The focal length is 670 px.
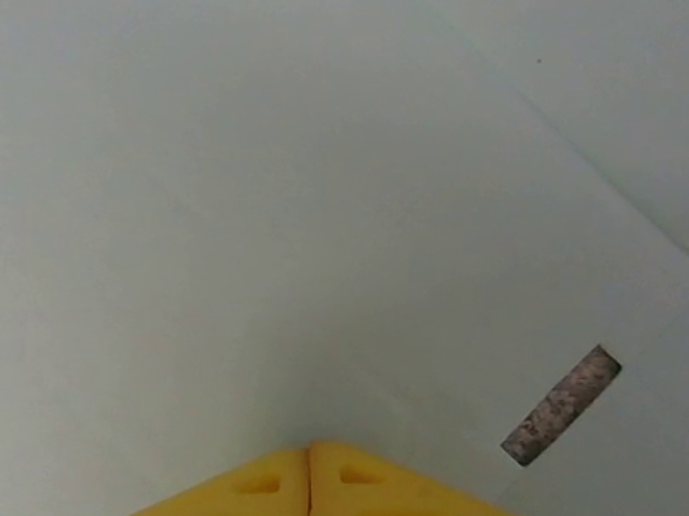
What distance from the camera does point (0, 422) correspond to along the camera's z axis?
0.097m

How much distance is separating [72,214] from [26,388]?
0.089 ft

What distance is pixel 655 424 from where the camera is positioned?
10.1 cm

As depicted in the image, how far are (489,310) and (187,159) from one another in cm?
4.9

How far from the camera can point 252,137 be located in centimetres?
9.5

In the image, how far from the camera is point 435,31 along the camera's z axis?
9.4 centimetres

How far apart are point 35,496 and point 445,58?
89mm

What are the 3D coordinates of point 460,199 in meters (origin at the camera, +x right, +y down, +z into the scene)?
(0.017, -0.009, 0.097)

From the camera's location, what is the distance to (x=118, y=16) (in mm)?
92

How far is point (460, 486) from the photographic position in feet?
0.331

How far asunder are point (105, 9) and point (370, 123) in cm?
4.1

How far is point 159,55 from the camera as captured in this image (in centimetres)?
9.3

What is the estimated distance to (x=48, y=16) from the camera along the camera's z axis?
0.092 meters

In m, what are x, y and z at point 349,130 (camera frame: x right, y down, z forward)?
(0.001, -0.018, 0.095)

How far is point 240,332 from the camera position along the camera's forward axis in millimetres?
97

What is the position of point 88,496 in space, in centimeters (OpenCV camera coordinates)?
(-3.8, 3.6, 9.9)

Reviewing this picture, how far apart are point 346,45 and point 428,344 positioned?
0.146ft

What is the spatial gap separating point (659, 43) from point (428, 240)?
0.141 feet
